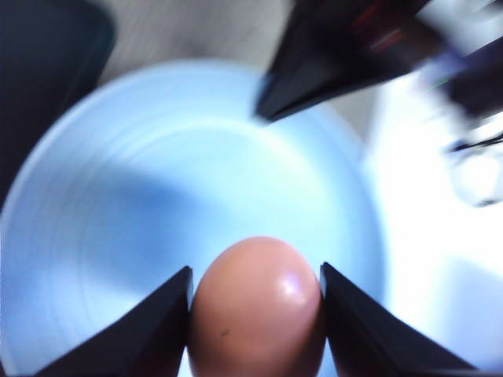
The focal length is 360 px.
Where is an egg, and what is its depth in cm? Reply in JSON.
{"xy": [255, 310], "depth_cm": 9.3}
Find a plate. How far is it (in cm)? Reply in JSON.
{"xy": [119, 220], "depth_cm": 21.8}
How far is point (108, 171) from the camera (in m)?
0.228
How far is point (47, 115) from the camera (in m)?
0.237
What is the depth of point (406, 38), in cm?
15.1
